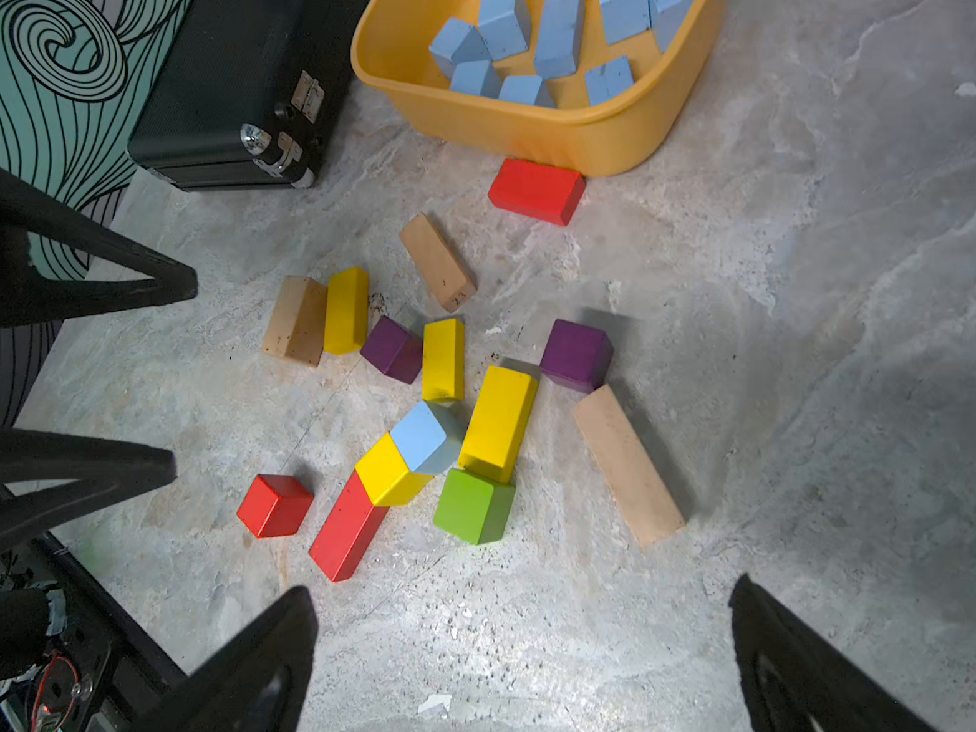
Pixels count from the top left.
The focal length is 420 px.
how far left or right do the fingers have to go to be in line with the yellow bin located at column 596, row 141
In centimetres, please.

4.4 centimetres to the right

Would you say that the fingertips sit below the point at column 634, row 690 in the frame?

no

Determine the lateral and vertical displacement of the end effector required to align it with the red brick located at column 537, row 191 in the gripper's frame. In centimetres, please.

1.4 centimetres to the right, 6.2 centimetres up

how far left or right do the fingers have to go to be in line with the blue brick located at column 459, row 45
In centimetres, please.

4.4 centimetres to the left

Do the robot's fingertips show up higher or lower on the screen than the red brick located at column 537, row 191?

lower

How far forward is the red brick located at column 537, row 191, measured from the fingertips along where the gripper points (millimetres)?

235 millimetres

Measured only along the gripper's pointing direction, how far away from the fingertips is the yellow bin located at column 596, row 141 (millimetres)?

201 millimetres

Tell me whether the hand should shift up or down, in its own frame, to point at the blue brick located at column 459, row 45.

up

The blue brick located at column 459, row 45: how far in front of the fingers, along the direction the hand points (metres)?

0.320 metres

